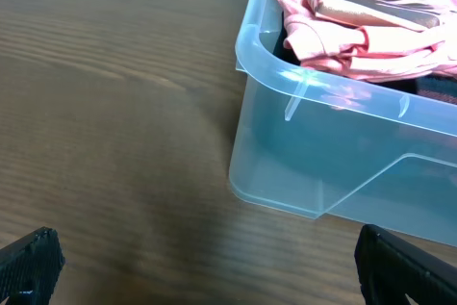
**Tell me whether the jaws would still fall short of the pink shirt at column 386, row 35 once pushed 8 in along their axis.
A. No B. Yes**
A.

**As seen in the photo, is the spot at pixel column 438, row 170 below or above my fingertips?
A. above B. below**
A.

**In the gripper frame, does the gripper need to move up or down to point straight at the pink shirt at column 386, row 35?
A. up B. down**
A.

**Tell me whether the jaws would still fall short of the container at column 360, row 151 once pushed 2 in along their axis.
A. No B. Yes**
B.

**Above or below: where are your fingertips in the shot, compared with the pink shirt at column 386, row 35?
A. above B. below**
B.

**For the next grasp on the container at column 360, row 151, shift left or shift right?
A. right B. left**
A.

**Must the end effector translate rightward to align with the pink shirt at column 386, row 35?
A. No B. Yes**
B.

